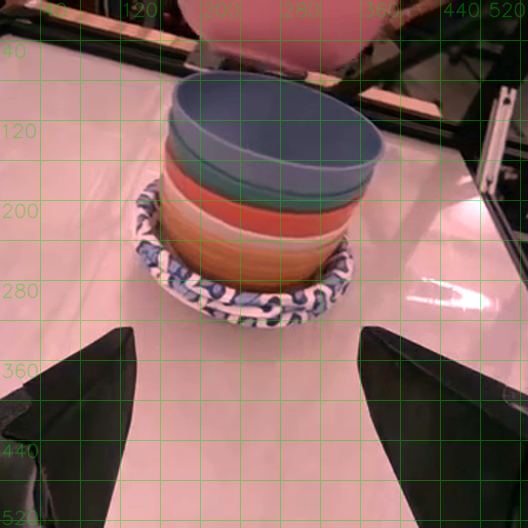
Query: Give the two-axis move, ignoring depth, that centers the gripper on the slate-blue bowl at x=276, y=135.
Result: Adjust 1.8 in to the right and 1.0 in up.
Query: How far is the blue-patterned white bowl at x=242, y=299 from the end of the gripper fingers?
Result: It's 8.7 in.
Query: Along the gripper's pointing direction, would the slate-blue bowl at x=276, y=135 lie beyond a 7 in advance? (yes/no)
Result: yes
